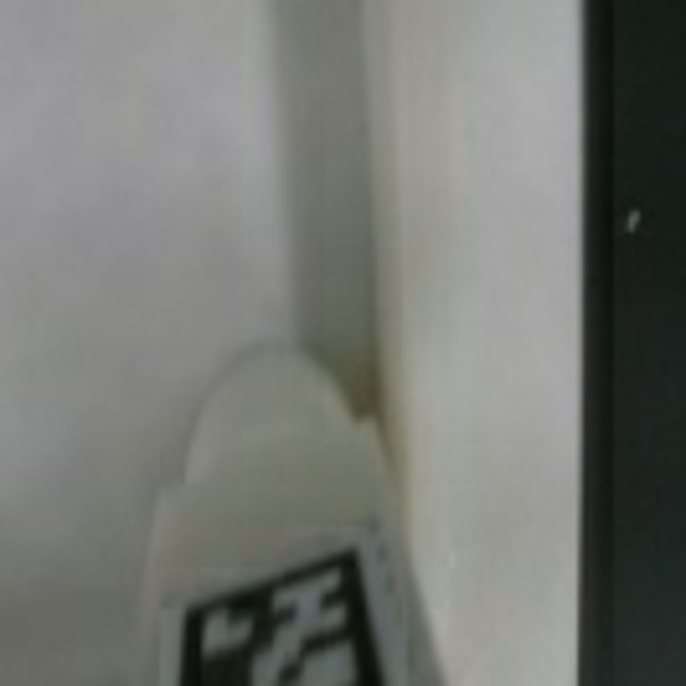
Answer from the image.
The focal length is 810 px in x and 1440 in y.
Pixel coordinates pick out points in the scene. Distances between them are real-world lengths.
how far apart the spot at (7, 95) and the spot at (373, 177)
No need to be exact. 0.06 meters
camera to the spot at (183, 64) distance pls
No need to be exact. 0.13 meters
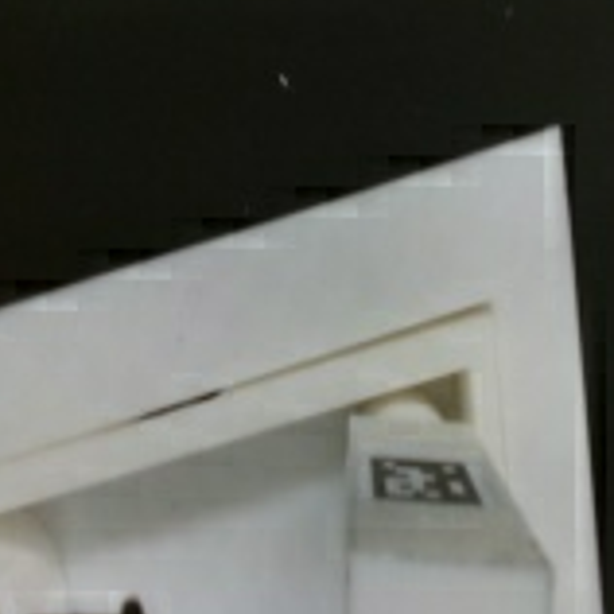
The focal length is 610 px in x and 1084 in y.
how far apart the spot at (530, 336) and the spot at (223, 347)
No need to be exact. 0.07 meters
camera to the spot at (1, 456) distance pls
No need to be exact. 0.15 meters
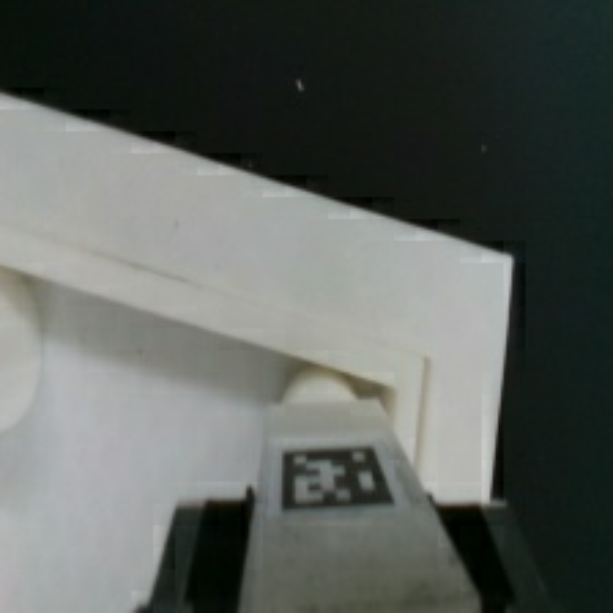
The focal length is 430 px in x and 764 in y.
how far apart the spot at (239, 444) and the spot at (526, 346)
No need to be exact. 0.10 meters
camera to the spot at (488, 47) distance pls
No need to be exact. 0.15 meters
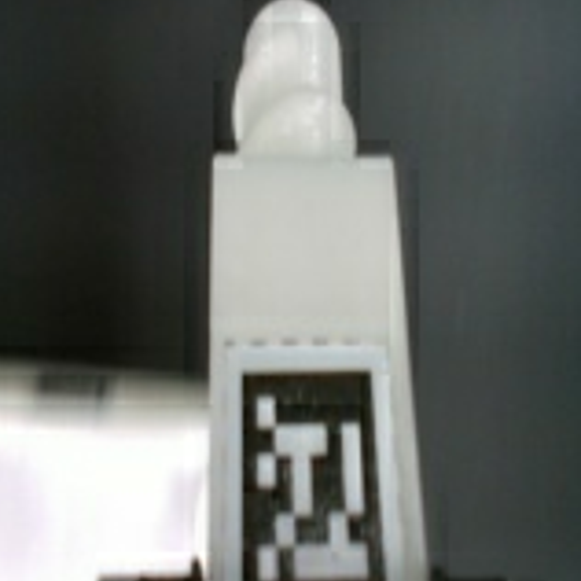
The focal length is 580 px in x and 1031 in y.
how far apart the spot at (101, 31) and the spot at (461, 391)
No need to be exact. 0.15 meters
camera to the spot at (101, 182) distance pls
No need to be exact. 0.19 meters
